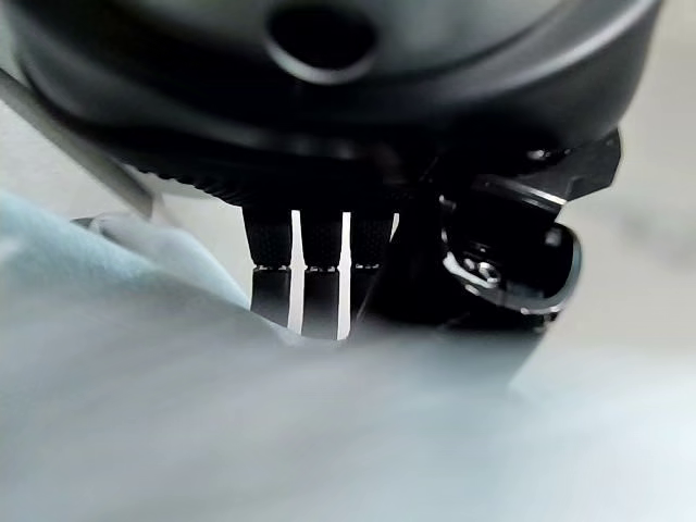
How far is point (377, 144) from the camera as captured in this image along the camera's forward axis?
61 mm

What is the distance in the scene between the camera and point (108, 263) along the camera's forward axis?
108 mm

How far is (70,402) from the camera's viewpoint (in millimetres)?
85

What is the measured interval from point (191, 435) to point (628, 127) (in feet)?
2.948

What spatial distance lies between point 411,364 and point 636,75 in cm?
8.6

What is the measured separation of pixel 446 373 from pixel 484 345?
15 millimetres

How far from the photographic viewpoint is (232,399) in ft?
0.293

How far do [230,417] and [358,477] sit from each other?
0.120 feet

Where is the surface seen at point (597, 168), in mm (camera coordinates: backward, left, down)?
(-71, -50, -23)

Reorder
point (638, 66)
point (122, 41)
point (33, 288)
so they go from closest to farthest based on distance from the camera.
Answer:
point (122, 41) < point (638, 66) < point (33, 288)

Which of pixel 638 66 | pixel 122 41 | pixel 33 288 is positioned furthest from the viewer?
pixel 33 288

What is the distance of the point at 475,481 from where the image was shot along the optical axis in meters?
0.135

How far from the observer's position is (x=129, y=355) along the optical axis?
9.4 cm

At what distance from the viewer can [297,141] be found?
0.199 feet

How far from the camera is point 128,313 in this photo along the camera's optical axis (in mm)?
103

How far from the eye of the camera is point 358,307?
121mm

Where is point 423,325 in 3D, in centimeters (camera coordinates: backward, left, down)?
(-9.0, -1.6, 1.4)

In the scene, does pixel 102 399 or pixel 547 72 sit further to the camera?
pixel 102 399

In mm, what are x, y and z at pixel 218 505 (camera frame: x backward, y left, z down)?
(-109, 48, 77)

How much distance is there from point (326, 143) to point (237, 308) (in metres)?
0.078

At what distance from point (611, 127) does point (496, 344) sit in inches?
2.11

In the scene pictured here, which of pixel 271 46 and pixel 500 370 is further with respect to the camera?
pixel 500 370
